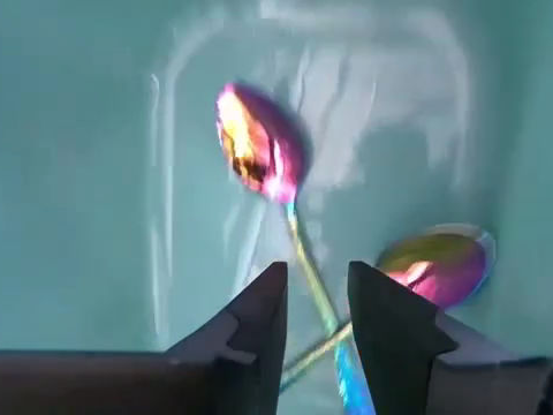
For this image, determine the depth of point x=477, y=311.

around 0.164 metres

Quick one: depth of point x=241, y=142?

around 0.167 metres

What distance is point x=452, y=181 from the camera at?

around 0.158 metres

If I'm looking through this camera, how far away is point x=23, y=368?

around 0.035 metres

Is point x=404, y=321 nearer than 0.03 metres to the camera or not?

nope

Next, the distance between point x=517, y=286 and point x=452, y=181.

around 0.054 metres

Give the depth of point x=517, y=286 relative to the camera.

around 0.158 metres

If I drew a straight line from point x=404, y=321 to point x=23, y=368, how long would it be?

around 0.059 metres

